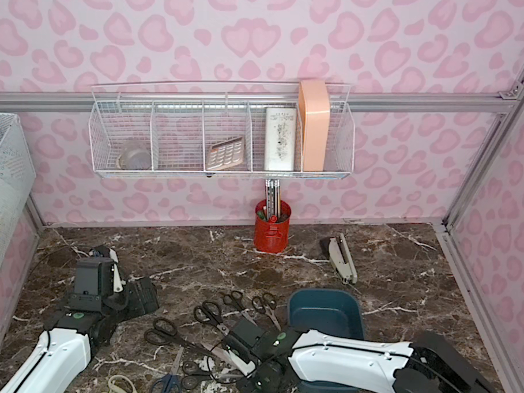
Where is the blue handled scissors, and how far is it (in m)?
(166, 391), 0.911 m
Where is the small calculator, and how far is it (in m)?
(230, 154), 0.952 m
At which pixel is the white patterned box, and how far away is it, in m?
(280, 123), 0.940 m
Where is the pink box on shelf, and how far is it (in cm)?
(314, 93), 84.3 cm
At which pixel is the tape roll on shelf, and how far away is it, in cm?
(134, 158), 94.4 cm
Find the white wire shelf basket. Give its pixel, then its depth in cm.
(262, 129), 95.7 cm
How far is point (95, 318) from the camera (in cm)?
63.0
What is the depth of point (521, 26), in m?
0.87
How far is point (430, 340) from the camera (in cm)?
52.2
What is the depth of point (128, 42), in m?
0.90
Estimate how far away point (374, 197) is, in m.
1.21
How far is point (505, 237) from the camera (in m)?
1.05
